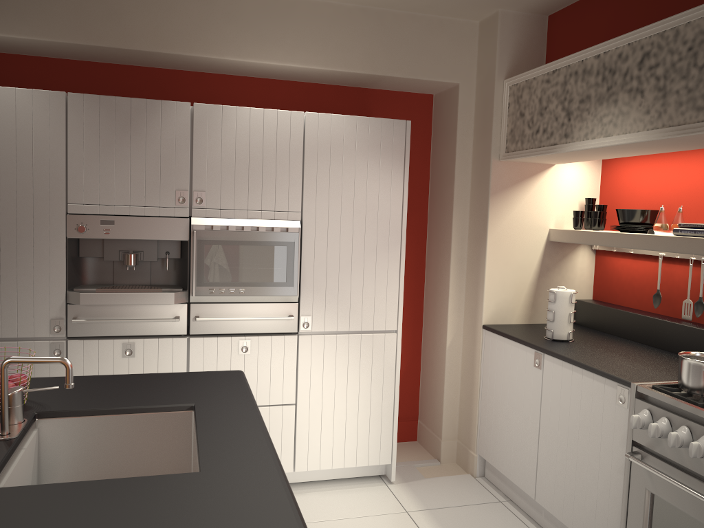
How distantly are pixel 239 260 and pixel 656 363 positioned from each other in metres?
2.25

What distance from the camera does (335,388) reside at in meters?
3.68

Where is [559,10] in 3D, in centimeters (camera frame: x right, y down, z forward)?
(129, -155, 379)

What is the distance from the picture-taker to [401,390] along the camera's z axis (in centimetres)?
461

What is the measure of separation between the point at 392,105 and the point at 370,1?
32.5 inches

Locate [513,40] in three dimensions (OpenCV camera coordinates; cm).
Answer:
(102, -139, 385)

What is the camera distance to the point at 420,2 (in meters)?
3.74

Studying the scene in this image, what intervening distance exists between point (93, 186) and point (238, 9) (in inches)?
53.8

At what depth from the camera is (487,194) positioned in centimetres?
391

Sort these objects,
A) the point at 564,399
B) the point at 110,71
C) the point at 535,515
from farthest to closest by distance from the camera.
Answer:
the point at 110,71, the point at 535,515, the point at 564,399

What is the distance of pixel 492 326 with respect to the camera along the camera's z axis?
3.91 meters

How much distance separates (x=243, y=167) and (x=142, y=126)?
57 centimetres

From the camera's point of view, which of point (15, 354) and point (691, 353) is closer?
point (691, 353)

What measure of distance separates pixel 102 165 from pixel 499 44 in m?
2.48

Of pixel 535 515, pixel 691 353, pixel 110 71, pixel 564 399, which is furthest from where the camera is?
pixel 110 71

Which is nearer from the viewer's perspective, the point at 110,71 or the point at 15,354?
the point at 15,354

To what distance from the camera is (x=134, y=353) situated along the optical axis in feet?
11.0

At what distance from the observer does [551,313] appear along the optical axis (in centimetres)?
352

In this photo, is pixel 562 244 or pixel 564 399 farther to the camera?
pixel 562 244

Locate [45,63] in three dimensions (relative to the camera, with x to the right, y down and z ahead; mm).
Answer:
(-1887, -1213, 3756)

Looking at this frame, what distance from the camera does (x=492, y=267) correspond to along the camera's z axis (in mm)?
3943

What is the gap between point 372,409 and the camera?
3.76 m

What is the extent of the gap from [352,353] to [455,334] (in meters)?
0.88
